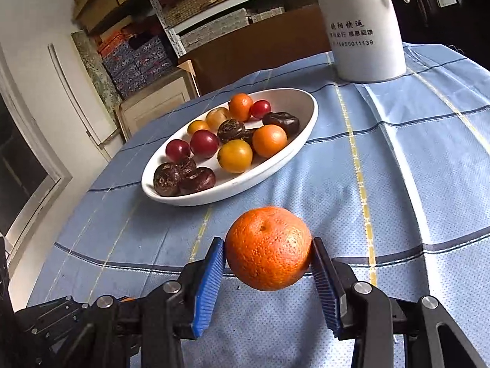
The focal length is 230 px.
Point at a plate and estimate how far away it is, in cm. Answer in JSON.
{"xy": [297, 102], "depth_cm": 31.9}
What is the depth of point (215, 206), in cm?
24.8
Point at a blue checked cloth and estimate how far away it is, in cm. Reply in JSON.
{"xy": [462, 170], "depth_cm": 15.8}
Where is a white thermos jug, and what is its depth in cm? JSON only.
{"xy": [354, 0], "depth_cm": 26.6}
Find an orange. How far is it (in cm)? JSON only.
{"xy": [267, 243], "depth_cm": 10.7}
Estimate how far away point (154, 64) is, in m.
1.21
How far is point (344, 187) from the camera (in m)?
0.20
